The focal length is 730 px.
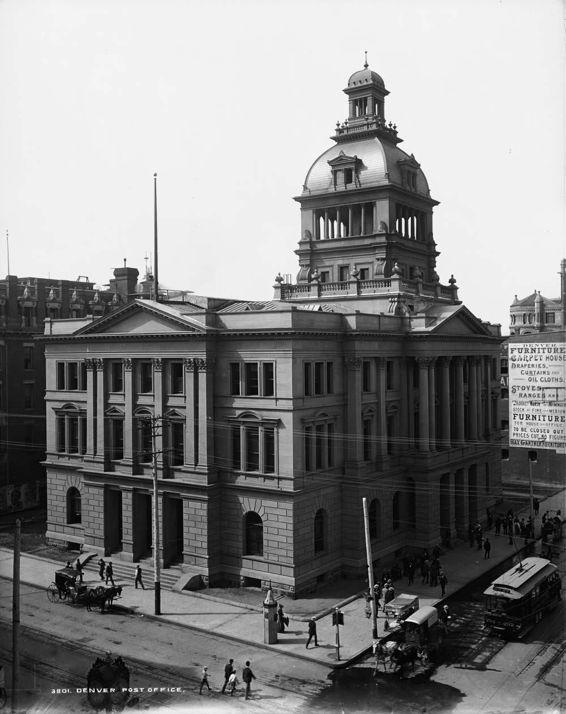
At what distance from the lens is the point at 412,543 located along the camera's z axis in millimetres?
52031

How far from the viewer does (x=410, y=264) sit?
61656 mm

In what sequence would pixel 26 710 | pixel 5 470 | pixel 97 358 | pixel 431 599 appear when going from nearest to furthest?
pixel 26 710 → pixel 431 599 → pixel 97 358 → pixel 5 470

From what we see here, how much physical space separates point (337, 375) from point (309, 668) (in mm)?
19584

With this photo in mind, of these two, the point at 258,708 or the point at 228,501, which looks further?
the point at 228,501

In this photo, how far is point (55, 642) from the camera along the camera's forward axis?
3541 centimetres

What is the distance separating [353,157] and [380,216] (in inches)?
228

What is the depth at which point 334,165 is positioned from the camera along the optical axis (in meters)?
61.4

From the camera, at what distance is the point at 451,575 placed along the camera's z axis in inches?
1834

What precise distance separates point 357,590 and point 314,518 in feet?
16.5

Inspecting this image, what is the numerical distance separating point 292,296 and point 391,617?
31.6 meters

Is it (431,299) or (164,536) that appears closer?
(164,536)

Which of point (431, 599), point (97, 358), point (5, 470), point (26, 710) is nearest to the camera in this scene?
point (26, 710)

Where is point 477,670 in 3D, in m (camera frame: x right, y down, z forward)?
(8.66, 13.95, 32.50)

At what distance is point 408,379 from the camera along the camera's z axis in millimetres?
53031

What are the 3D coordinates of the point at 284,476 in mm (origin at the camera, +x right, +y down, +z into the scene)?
(83, 6965, 42656)

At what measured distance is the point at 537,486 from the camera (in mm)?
75500

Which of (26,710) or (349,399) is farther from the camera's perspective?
(349,399)

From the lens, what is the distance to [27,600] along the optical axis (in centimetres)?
4150

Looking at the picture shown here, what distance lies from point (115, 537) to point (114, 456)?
18.3ft

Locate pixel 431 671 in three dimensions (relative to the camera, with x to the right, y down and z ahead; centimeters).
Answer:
(659, 1398, 3250)

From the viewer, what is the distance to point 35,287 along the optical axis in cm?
6600

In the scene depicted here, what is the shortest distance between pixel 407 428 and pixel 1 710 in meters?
33.5
